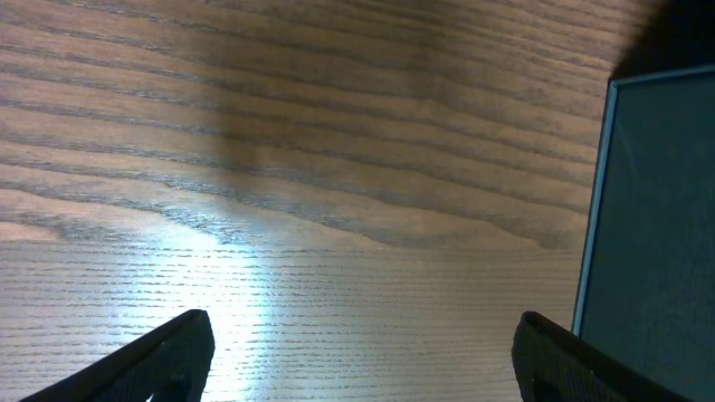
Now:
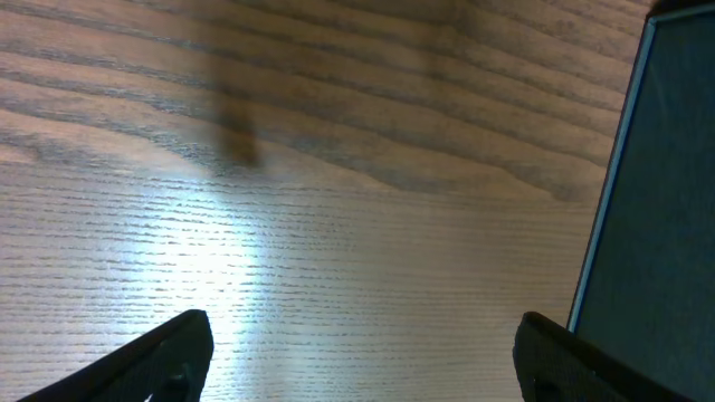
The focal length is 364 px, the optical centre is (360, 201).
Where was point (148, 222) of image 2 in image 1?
[159, 288]
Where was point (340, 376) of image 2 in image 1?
out of view
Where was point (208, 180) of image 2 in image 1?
[215, 247]
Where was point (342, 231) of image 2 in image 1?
[340, 288]
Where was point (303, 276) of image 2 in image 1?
[305, 332]
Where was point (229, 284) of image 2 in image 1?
[235, 343]
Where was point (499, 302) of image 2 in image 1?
[496, 347]
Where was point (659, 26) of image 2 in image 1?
[620, 88]
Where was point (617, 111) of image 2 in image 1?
[591, 163]
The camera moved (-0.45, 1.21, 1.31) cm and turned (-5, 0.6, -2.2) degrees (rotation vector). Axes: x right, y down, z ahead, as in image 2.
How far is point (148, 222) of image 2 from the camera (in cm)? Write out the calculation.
In image 1: (159, 288)
Lens distortion: small
Without the rotation = (159, 288) rotated by (5, -0.6, 2.2) degrees = (155, 248)
Parallax in y = 248 - 222 = 26 px
Pixels from centre = 248 - 201 = 47 px
Depth = (focal length * move down - pixels from centre * move ahead) / parallax = (364 * 1.21 - 47 * 1.31) / 26 = (440.44 - 61.57) / 26 = 378.87 / 26 = 14.6 cm
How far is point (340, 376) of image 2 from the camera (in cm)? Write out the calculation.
In image 1: out of view, so can't triangulate
Depth by eye: about 18.7 cm
